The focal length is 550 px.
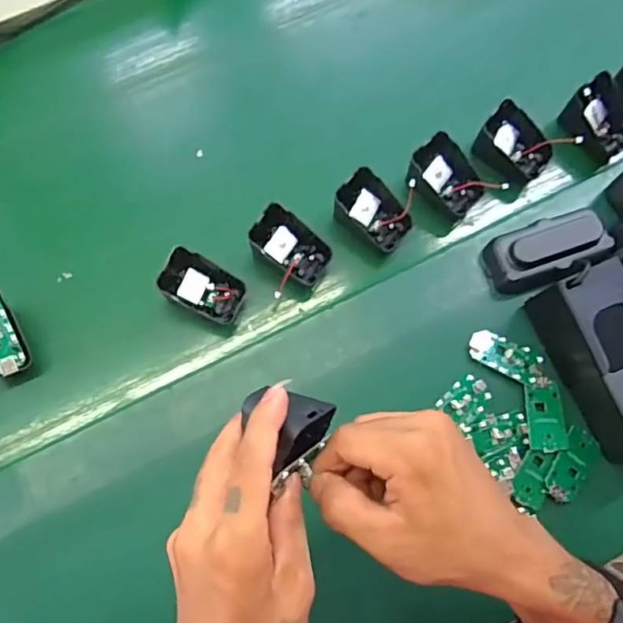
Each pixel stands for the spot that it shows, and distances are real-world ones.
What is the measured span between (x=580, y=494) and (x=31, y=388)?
18.67 inches

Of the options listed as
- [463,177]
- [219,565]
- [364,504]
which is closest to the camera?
[219,565]

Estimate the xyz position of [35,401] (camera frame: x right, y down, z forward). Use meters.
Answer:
(-0.238, 0.081, 0.459)

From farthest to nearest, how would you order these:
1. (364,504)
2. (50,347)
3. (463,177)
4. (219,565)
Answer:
(463,177) > (50,347) > (364,504) > (219,565)

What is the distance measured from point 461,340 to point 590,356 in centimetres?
10.1

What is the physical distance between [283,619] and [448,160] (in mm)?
427

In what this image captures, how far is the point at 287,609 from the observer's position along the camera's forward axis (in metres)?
0.242

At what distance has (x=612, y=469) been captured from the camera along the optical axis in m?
0.460

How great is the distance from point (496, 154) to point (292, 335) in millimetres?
258

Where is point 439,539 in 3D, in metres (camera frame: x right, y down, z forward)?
(0.061, 0.110, 0.252)

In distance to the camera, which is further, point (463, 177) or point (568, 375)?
point (463, 177)

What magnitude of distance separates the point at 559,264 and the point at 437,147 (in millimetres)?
149

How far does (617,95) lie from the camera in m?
0.569

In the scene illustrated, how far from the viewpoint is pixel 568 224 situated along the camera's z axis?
0.514 meters

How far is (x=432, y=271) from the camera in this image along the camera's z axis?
511 millimetres

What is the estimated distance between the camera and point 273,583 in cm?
24.6

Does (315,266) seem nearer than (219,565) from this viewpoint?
No

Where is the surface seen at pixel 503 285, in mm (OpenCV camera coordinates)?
(165, -16, 500)

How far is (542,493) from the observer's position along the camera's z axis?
44.9 centimetres

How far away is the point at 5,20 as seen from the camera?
57.3 cm

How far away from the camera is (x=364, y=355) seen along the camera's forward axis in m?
0.486

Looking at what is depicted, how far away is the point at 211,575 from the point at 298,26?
55.2 cm
